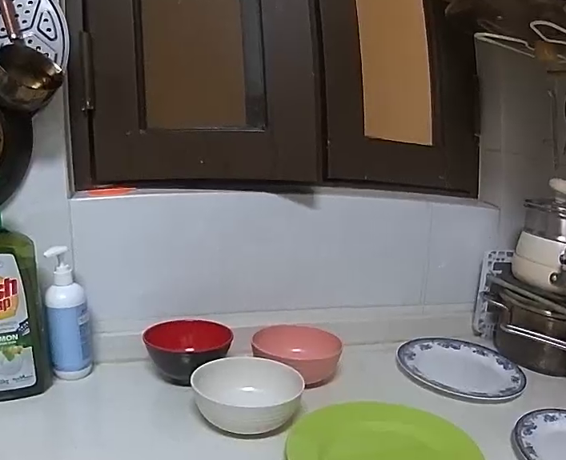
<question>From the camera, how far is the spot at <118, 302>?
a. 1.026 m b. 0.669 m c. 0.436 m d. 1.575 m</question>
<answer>b.</answer>
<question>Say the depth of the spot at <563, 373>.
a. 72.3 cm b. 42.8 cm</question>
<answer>a.</answer>
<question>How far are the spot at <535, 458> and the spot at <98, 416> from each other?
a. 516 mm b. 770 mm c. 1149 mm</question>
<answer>a.</answer>
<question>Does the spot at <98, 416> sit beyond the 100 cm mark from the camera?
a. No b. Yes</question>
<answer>a.</answer>
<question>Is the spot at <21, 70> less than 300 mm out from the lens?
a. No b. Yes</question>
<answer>a.</answer>
